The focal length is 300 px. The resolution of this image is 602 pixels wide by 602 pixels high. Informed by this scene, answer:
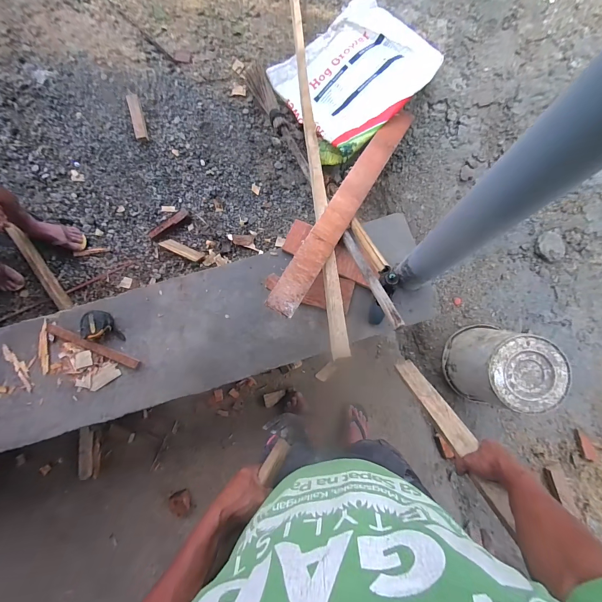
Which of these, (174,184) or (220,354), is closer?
(220,354)

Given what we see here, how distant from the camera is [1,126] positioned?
129.2 centimetres

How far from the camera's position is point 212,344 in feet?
2.811

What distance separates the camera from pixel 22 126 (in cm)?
129.8

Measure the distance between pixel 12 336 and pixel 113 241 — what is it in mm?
573

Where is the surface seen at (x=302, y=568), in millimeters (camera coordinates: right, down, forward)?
(1, 209, 233)

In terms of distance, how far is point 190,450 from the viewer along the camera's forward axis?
49.48 inches

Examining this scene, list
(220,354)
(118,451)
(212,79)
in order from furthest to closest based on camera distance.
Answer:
(212,79) → (118,451) → (220,354)

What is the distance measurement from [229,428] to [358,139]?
1.287 metres

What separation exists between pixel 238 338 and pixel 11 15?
189.0cm

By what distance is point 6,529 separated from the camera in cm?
122.6

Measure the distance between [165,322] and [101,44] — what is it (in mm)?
1419

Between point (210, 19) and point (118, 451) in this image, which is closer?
point (118, 451)

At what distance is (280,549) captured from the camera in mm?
253

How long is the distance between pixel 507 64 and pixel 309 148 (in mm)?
1115

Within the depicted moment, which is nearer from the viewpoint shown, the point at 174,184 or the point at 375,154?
the point at 375,154

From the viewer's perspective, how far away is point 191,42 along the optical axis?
1416 mm

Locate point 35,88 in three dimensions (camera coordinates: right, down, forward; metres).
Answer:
(-1.163, -0.930, 1.305)

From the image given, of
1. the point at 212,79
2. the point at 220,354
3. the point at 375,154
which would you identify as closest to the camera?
the point at 220,354

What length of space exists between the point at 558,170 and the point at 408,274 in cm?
44.9

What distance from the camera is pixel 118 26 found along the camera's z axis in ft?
4.557

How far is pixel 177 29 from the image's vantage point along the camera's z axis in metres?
1.413

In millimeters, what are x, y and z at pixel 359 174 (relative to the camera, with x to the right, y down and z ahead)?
(193, -415, 980)
